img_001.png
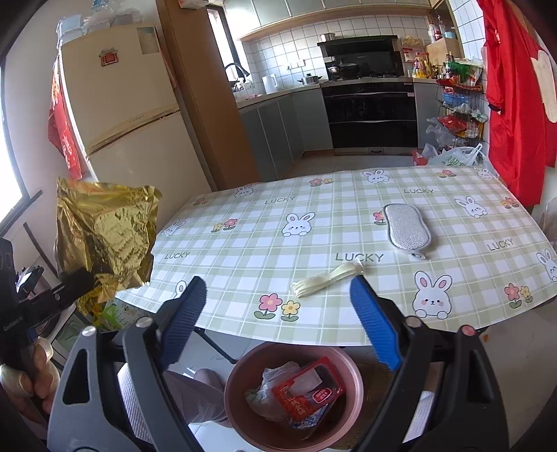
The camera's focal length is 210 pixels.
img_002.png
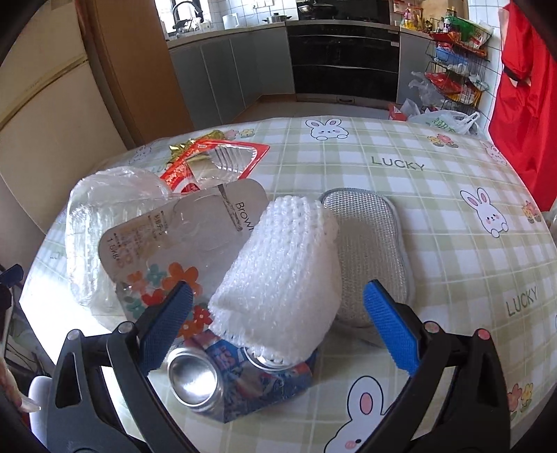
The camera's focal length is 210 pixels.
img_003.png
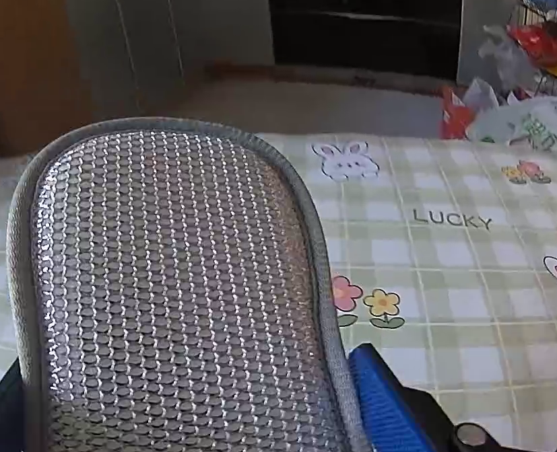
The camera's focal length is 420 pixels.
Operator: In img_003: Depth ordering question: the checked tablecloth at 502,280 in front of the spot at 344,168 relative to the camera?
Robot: Yes.
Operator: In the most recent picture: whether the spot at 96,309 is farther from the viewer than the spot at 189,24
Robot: No.
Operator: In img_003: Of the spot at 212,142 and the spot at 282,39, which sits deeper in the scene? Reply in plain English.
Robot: Looks like the spot at 282,39.
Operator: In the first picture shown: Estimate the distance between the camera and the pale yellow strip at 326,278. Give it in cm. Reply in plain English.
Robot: Roughly 36 cm from the viewpoint.
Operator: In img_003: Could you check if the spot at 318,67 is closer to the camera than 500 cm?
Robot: Yes.
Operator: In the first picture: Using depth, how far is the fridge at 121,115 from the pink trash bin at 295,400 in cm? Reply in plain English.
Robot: The distance is about 103 cm.
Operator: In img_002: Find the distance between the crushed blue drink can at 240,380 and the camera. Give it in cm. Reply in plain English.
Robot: 13 cm, roughly.
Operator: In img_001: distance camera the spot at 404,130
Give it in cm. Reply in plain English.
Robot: 170 cm, roughly.
